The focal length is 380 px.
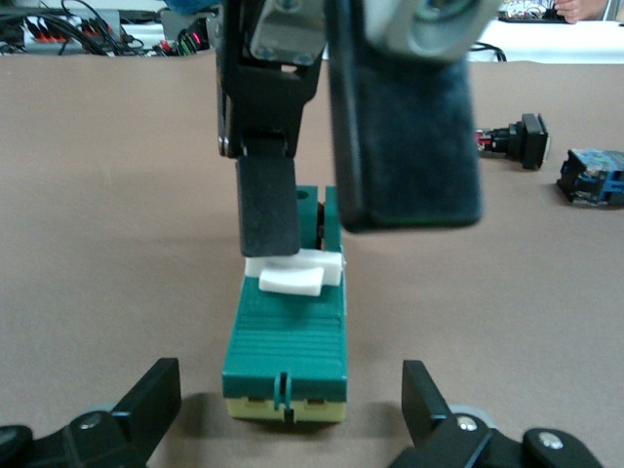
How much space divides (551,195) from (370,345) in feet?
0.693

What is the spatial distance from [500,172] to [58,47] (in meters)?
0.741

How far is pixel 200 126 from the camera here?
1.277 feet

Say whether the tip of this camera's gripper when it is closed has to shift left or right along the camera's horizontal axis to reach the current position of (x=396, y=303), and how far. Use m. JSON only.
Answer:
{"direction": "right", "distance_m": 0.052}

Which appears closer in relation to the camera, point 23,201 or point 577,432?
point 577,432

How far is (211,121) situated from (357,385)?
331mm

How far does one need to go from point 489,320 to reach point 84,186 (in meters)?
0.292

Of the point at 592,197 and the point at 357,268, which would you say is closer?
the point at 357,268

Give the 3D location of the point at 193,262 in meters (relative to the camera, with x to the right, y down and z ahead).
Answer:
(-0.070, 0.014, 0.218)

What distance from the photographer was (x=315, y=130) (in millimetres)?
386

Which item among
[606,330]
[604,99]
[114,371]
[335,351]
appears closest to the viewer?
[335,351]

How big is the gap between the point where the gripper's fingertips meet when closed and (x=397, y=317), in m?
0.061

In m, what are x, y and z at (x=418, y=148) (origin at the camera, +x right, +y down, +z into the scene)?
(0.020, -0.017, 0.072)

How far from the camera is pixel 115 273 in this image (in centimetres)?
21.0

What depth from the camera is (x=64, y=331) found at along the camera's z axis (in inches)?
6.95

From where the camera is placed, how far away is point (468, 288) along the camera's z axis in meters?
0.205

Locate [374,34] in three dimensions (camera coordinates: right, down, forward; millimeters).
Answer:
(11, -37, 68)

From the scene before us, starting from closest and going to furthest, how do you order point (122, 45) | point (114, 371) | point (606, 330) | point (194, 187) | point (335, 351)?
point (335, 351), point (114, 371), point (606, 330), point (194, 187), point (122, 45)

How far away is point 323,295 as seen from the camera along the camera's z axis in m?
0.155

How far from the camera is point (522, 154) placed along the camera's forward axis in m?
0.326

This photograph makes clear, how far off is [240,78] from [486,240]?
18.5cm

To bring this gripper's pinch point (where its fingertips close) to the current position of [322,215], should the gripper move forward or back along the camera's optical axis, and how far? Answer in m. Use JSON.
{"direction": "forward", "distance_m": 0.019}

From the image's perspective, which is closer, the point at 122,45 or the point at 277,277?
the point at 277,277

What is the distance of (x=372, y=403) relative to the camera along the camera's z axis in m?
0.151

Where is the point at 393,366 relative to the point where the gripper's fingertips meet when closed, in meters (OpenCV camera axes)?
(0.045, -0.006, 0.001)

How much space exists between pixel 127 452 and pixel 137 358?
8.8 centimetres

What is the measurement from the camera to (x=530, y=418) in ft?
0.483
